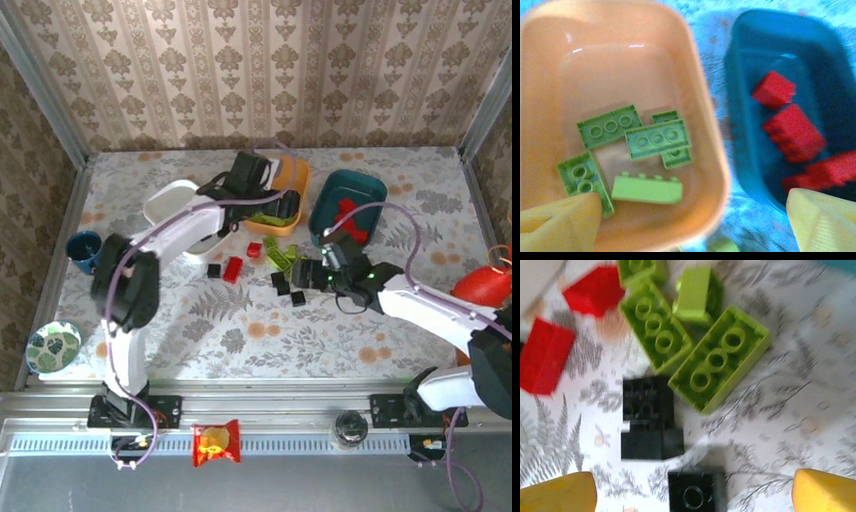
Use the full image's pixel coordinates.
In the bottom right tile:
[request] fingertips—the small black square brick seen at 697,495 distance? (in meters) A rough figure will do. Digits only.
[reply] 0.08
